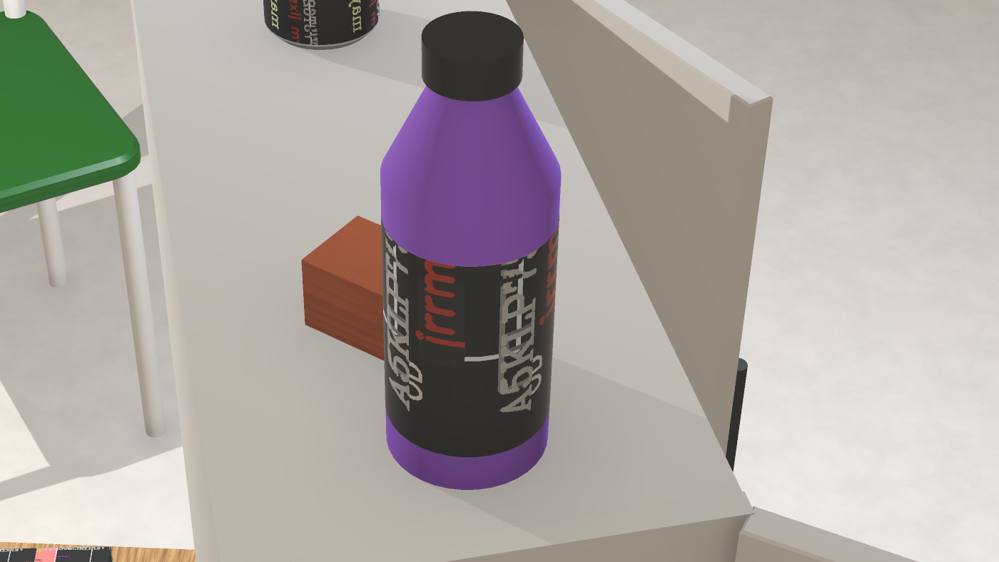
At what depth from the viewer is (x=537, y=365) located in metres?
0.590

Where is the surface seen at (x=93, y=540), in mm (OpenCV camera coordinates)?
(-519, 332, 2328)

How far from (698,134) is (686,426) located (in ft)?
0.782

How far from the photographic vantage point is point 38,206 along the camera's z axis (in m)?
2.650

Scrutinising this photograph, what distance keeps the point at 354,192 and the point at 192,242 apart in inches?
2.79

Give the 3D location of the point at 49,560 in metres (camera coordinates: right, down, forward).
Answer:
(-0.301, 0.187, 1.218)

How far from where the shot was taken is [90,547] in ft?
4.032

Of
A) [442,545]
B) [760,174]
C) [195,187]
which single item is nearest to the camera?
[442,545]

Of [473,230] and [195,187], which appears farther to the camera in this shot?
[195,187]

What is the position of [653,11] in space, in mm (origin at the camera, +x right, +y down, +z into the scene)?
(291, -510, 3441)

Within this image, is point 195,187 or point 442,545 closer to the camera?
point 442,545

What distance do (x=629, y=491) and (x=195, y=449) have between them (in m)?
0.209

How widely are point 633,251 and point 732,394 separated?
0.087 meters

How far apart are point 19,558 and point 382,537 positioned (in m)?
0.698

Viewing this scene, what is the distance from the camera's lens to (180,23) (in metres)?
0.849

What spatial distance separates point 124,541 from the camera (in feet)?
7.637

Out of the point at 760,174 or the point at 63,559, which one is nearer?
the point at 760,174

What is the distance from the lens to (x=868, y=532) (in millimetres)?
2369

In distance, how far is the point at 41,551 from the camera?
1.225 m

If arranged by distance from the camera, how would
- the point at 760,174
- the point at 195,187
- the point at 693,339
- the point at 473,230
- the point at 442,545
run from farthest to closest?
the point at 693,339 > the point at 760,174 > the point at 195,187 > the point at 442,545 > the point at 473,230

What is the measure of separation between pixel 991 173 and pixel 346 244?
2529mm

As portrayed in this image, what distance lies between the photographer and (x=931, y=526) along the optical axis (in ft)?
7.806

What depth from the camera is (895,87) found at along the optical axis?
3242mm
